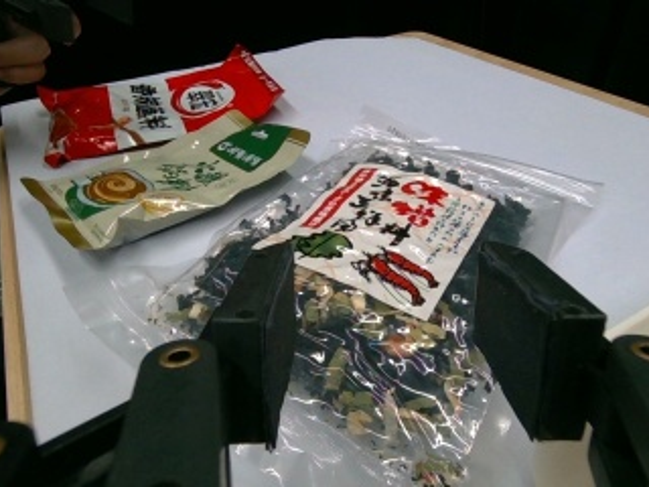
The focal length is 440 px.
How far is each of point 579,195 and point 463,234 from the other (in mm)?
116

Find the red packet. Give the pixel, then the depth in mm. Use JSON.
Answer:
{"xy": [157, 104], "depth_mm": 448}

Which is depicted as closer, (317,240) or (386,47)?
(317,240)

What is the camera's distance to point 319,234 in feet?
0.803

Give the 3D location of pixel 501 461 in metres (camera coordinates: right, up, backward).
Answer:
(0.070, -0.086, -0.169)

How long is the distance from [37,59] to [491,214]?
372mm

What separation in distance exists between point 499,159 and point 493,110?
0.348 ft

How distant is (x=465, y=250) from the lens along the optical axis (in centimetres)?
23.5

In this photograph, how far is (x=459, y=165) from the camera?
321 millimetres

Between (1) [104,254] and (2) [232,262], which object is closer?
(2) [232,262]

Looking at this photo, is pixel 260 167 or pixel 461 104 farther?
pixel 461 104

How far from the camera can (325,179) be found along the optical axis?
0.309m

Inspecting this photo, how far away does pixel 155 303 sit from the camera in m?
0.225

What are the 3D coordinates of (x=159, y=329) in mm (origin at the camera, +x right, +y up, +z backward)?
(-77, -41, -212)

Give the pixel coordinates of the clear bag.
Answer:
(376, 274)

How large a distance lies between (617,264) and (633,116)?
0.229 metres

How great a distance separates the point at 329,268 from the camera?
0.219 metres

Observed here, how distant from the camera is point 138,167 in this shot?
13.53 inches

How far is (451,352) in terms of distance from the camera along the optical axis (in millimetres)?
185
